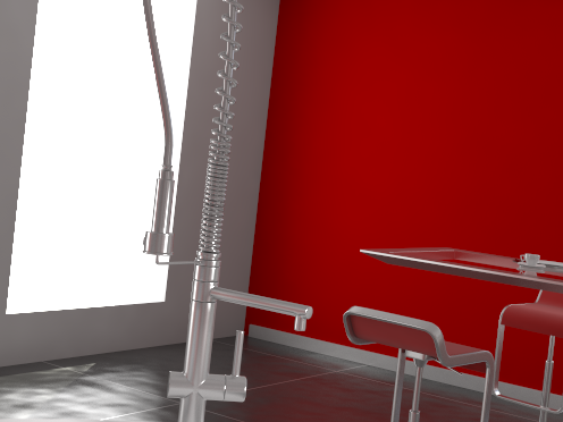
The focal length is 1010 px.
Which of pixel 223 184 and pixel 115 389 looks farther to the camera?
pixel 115 389

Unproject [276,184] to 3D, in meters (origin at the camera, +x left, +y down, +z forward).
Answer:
(0.04, -0.20, 7.42)

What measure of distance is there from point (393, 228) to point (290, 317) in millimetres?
1073

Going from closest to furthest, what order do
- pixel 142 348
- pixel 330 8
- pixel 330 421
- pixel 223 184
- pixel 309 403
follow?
pixel 223 184 < pixel 330 421 < pixel 309 403 < pixel 142 348 < pixel 330 8

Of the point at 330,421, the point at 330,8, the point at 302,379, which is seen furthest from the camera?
the point at 330,8

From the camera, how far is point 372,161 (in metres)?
6.93

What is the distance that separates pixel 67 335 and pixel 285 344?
1760mm

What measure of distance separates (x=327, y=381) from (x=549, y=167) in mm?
1916

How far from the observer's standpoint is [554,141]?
6.16 meters

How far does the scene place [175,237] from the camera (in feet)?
22.4

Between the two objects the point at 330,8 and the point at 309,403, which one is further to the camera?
the point at 330,8

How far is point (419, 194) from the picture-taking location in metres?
6.71

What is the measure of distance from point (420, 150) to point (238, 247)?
62.0 inches

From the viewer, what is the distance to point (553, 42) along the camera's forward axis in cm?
617

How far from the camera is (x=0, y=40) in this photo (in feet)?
18.1

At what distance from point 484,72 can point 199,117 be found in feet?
6.36

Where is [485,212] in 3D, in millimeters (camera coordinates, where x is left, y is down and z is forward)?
(-1312, 11, 6427)

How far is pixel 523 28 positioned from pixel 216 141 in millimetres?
5092

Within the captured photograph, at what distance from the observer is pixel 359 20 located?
276 inches

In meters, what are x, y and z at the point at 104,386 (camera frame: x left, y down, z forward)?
(0.96, 0.96, 5.59)

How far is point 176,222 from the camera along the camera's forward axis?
6.83m

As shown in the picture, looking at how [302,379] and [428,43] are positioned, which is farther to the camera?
[428,43]

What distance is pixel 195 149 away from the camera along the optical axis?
689 centimetres
